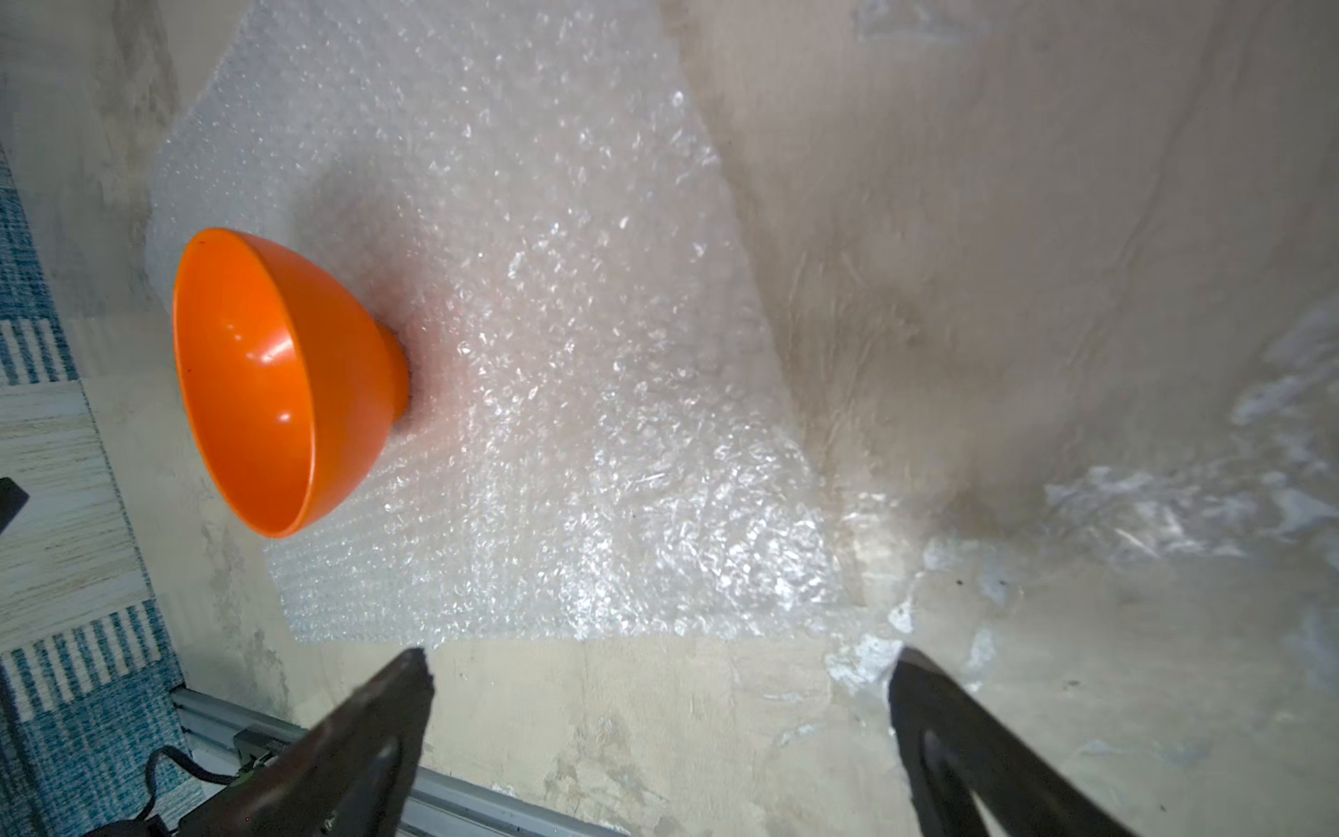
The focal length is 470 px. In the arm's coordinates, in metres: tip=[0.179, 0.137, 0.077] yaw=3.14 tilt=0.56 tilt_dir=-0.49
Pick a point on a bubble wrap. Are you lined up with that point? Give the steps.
Bubble wrap: pixel (471, 149)
Where the gripper would land: (766, 542)
Offset right in the image ~ -0.121 m
Offset up in the image ~ 0.125 m
Image right, in the arm's axes = (cos(yaw), sin(yaw)) = (cos(3.14), sin(3.14)) = (-1.000, 0.002)
Image up, in the arm's axes = (-sin(yaw), cos(yaw)) = (-0.002, -1.000)
Move = offset right * image right + offset up * image up = -0.121 * (-1.000, 0.002) + 0.125 * (-0.002, -1.000) = (0.121, -0.125) m
Target = tip + move = (0.179, 0.137) + (0.121, -0.125) = (0.300, 0.012) m
Length of the move = sqrt(0.121**2 + (-0.125)**2) = 0.174 m
Lined up (within 0.02 m)? 0.174 >= 0.02, so no
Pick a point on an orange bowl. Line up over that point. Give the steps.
Orange bowl: pixel (244, 300)
Where the gripper would land: (766, 542)
Offset right in the image ~ -0.229 m
Offset up in the image ~ 0.072 m
Image right, in the arm's axes = (cos(yaw), sin(yaw)) = (cos(3.14), sin(3.14)) = (-1.000, 0.002)
Image up, in the arm's axes = (-sin(yaw), cos(yaw)) = (-0.002, -1.000)
Move = offset right * image right + offset up * image up = -0.229 * (-1.000, 0.002) + 0.072 * (-0.002, -1.000) = (0.229, -0.072) m
Target = tip + move = (0.179, 0.137) + (0.229, -0.072) = (0.408, 0.065) m
Length of the move = sqrt(0.229**2 + (-0.072)**2) = 0.240 m
Lined up before moving (within 0.02 m)? 0.240 >= 0.02, so no
